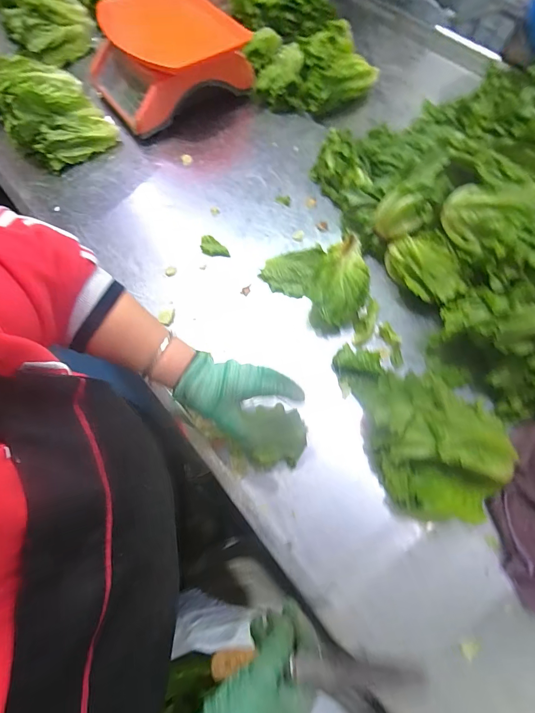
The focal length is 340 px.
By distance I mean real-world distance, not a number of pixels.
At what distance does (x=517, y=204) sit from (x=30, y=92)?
0.858m

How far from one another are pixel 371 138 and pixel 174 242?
1.414 ft

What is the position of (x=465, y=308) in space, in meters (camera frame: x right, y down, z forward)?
(0.275, -0.066, 0.476)

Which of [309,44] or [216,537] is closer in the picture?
[309,44]

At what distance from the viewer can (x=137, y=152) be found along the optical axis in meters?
0.731

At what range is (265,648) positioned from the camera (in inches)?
11.80

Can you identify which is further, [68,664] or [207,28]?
[207,28]

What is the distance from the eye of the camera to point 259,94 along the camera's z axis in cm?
78.7

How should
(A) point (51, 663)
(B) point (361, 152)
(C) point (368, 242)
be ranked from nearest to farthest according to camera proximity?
(A) point (51, 663)
(C) point (368, 242)
(B) point (361, 152)

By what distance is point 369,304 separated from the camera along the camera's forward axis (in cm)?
56.0

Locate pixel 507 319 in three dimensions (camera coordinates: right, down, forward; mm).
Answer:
(299, -46, 429)

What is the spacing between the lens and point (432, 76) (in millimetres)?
920

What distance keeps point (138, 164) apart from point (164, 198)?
0.117 metres

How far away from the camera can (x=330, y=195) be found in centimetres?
65.4

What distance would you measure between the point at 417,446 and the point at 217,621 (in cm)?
34.9

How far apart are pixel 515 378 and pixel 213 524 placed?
103.2 cm

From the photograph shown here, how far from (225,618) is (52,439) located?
407 millimetres

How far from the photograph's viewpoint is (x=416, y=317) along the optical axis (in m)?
0.566

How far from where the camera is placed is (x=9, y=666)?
0.168 m

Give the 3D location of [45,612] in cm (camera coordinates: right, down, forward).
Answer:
(-11.7, 13.6, 18.2)

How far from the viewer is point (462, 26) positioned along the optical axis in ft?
3.843

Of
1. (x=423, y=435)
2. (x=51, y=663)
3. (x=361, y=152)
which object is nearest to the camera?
(x=51, y=663)
